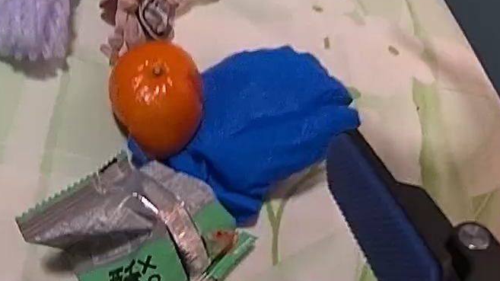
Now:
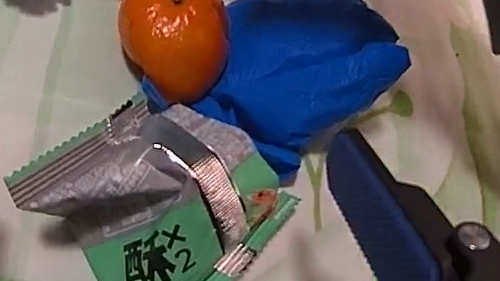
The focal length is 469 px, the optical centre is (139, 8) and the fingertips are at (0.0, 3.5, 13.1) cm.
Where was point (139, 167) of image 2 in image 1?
[120, 210]
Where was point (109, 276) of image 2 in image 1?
out of view
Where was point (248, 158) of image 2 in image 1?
[208, 204]
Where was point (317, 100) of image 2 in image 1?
[274, 155]
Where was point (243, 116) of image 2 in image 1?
[212, 168]
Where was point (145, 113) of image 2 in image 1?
[128, 167]
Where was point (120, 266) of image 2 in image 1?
out of view
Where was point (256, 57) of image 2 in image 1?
[226, 117]
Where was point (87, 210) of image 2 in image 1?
[80, 244]
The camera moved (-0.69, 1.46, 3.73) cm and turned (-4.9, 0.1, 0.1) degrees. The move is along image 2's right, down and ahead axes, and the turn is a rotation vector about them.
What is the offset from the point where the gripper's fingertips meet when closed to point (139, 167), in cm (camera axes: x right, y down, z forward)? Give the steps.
Same point in image 1: (120, 210)
Lens distortion: large, but it mostly cancels out here
Without the rotation = (120, 210) rotated by (4.9, -0.1, -0.1) degrees = (120, 164)
Parallax in x = 120 − 139 = -19 px
Pixels from centre = 120 − 139 = -19 px
Depth = (focal length × move right − pixels from centre × move ahead) / parallax = (469 × (-0.69) − (-19) × 3.73) / (-19) = (-323.61 − (-70.87)) / (-19) = -252.74 / (-19) = 13.3 cm
Right of the camera ≈ 0.0 cm
Down from the camera ≈ 4.7 cm
Offset = (right, down, depth) − fingertips = (0.0, 4.7, 13.3) − (0.0, 3.5, 13.1) = (0.0, 1.2, 0.2) cm
Between the fingers? maybe
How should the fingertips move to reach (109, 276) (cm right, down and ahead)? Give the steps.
Same point in image 1: out of view, so can't triangulate
Depth by eye ≈ 12.7 cm
Right of the camera ≈ -0.9 cm
Down from the camera ≈ 8.2 cm
Offset = (right, down, depth) − fingertips = (-0.9, 8.2, 12.7) − (0.0, 3.5, 13.1) = (-0.9, 4.7, -0.4) cm
Between the fingers? no
